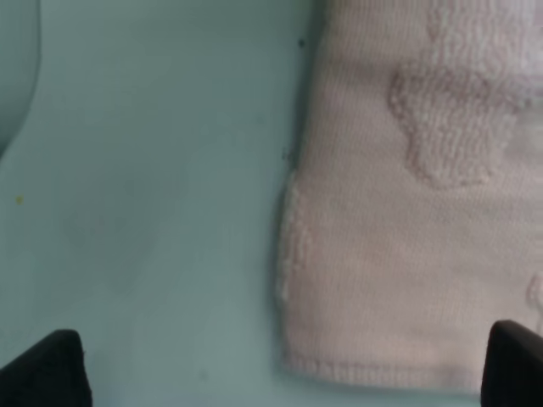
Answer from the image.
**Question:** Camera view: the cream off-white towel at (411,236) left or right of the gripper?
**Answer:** right

